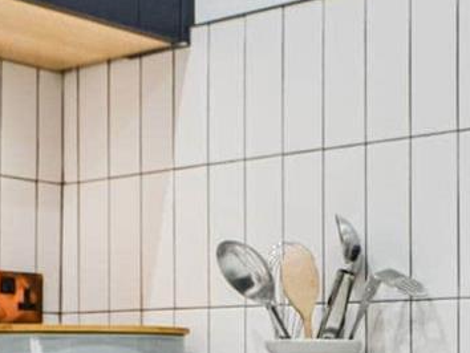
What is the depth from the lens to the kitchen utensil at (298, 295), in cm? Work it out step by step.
Opposite edges: (298, 243), (303, 337)
True span across the line of sight ≈ 12.8 cm
Span in pixels = √((303 - 298)² + (337 - 243)²) = 94 px
Focal length ≈ 1280 px
Depth = focal length × true span / span in pixels = 1280 × 12.8 / 94 = 174.3 cm
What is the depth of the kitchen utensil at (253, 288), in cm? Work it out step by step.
Opposite edges: (215, 250), (291, 335)
True span across the line of sight ≈ 15.8 cm
Span in pixels = √((291 - 215)² + (335 - 250)²) = 114 px
Depth = focal length × true span / span in pixels = 1280 × 15.8 / 114 = 177.4 cm
